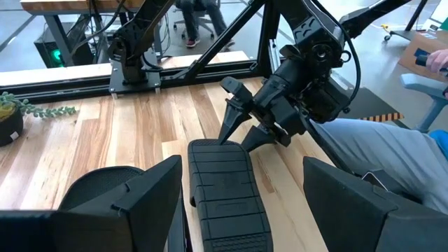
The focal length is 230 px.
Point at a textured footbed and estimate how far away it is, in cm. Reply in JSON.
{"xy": [235, 228], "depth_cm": 31.1}
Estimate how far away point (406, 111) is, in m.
2.145
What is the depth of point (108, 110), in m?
0.540
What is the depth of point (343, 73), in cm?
263.1
